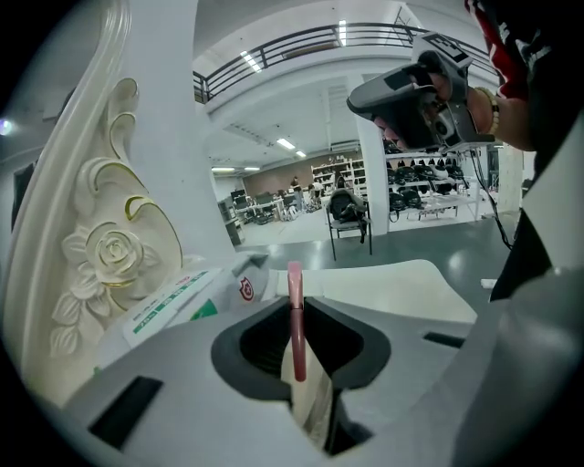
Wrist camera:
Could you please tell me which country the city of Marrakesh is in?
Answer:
Marrakesh is in Morocco.
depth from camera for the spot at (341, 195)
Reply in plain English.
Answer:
From the lens, the spot at (341, 195) is about 1.63 m away.
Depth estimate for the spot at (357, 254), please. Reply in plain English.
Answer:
Measured from the camera, the spot at (357, 254) is 1.67 m away.
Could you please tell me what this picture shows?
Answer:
It shows a wide-angle view from a gripper holding a slim pink stick, with a large, bright indoor workspace in the background.
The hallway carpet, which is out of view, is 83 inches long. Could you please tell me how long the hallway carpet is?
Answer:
The hallway carpet is 83 inches long.
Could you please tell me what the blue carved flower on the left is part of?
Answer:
The flower is cream, not blue; it's part of an ornate frame.
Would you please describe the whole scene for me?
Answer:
A gripper in the foreground holds a thin pink object above a pale surface, beside an ornate cream-coloured carved frame and a white package with green markings. At the upper right, a person's arm holds a grey and black device. Behind them is a large room with a chair, shelves of dark items, work tables and a railed upper level.
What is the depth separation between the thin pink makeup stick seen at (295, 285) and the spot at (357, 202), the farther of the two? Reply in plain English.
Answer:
The depth of the spot at (357, 202) exceeds that of the thin pink makeup stick seen at (295, 285) by 1.42 m.
